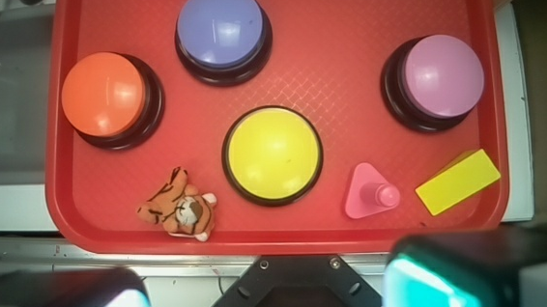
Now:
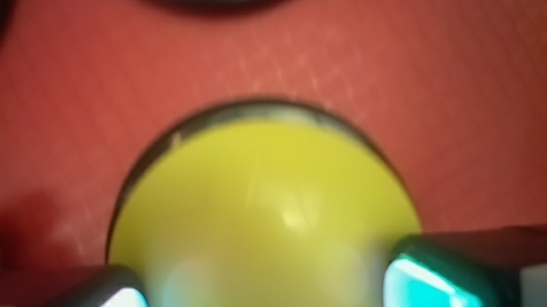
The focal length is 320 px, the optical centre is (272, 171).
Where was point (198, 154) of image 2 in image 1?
[244, 126]
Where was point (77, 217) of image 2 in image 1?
[207, 164]
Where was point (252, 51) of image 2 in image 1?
[251, 94]
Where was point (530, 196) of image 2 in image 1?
[371, 115]
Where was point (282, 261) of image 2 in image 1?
[273, 147]
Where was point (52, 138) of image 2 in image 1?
[192, 140]
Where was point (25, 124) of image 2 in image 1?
[181, 138]
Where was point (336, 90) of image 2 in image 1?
[283, 98]
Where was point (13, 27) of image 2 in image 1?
[167, 107]
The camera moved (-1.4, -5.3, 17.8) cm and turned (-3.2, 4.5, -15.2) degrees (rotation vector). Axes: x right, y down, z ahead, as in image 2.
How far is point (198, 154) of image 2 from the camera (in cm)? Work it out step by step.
Same point in image 1: (244, 126)
Lens distortion: small
With the camera's turn undone = (244, 126) rotated by (3.2, -4.5, 15.2) degrees = (234, 98)
Disparity in y = 98 - 154 = -56 px
Pixels from centre = 98 - 171 = -73 px
Depth = (focal length * move down - pixels from centre * move ahead) / disparity = (320 * (-5.3) - (-73) * 17.8) / (-56) = (-1696 - (-1299.4)) / (-56) = -396.6 / (-56) = 7.1 cm
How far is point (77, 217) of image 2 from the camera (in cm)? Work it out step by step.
Same point in image 1: (207, 164)
Lens distortion: too large to triangulate
Depth by eye ≈ 9.4 cm
